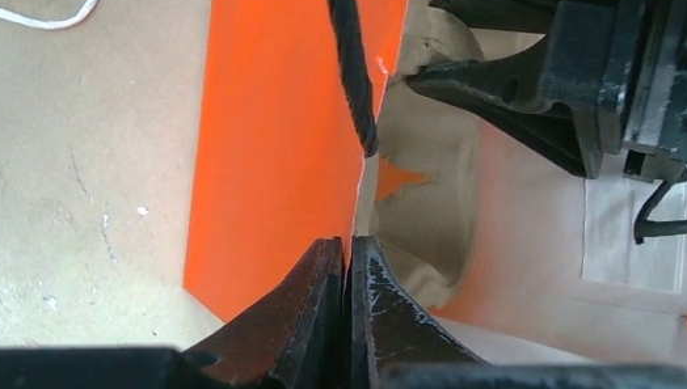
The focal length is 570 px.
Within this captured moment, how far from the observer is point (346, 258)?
13.6cm

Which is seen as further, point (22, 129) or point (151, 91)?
point (151, 91)

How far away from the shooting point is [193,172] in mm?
371

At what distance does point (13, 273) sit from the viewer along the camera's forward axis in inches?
13.13

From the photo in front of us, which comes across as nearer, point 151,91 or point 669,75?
point 669,75

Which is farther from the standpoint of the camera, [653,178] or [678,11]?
[653,178]

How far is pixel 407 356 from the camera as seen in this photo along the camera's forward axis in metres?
0.08

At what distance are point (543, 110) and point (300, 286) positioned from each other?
7.7cm

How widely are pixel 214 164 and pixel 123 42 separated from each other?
11.2 cm

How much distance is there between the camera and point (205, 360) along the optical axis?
0.07 m

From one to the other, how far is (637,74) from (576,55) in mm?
13

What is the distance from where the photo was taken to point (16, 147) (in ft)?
1.10

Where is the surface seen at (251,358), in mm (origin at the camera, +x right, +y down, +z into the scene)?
(-12, 21, 76)

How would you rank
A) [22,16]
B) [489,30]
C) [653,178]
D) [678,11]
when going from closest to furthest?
[678,11] → [653,178] → [489,30] → [22,16]

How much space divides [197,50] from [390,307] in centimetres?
31.8

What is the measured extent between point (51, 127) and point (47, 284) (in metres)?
0.09

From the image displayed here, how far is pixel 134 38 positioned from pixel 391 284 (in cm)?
31.1

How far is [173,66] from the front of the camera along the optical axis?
0.37 metres

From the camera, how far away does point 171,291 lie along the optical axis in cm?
36.5

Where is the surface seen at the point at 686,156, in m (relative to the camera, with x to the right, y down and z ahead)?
(0.072, -0.008, 0.113)

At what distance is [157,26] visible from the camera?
0.36 metres

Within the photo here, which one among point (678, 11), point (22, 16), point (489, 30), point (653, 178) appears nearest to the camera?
point (678, 11)

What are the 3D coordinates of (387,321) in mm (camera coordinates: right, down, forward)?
(7, 20, 91)
